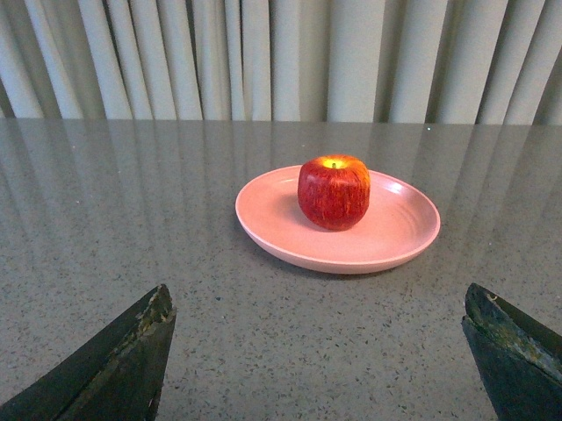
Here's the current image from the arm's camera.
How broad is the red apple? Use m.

0.066

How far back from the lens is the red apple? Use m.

0.309

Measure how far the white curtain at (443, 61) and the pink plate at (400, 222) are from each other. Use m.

0.498

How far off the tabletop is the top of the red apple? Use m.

0.070

